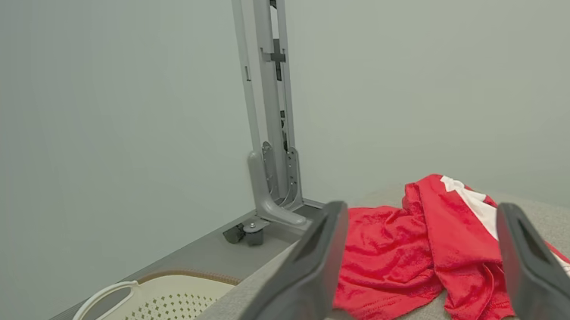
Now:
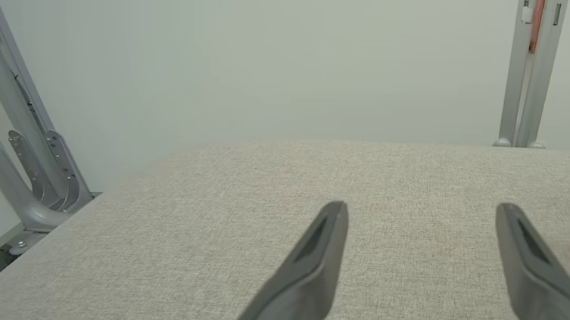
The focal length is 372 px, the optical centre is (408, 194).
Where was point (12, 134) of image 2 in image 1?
[265, 144]
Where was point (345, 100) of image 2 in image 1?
[525, 163]
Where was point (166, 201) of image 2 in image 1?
hidden
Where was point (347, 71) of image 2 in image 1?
[533, 139]
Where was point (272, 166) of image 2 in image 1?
hidden
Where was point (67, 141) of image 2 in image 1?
[298, 157]
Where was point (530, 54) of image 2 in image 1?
out of view
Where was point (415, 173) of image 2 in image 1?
out of view
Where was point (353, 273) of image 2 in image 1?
hidden
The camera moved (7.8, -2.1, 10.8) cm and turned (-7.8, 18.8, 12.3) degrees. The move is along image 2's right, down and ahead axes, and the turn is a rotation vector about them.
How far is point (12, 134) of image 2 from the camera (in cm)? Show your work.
Match in image 1: (265, 144)
Lens distortion: too large to triangulate
Depth by eye ~ 75.1 cm
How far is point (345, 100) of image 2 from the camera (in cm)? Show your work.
Match in image 1: (525, 163)
Lens distortion: small
Without the rotation = (525, 163) rotated by (7.8, -18.8, -12.3) degrees = (387, 103)
Shift in x = 387 - 345 = 42 px
Pixels from centre = 387 - 408 = -21 px
Depth = (focal length * move right - pixels from centre * move ahead) / shift = (372 * 7.8 - (-21) * 10.8) / 42 = (2901.6 - (-226.8)) / 42 = 3128.4 / 42 = 74.5 cm
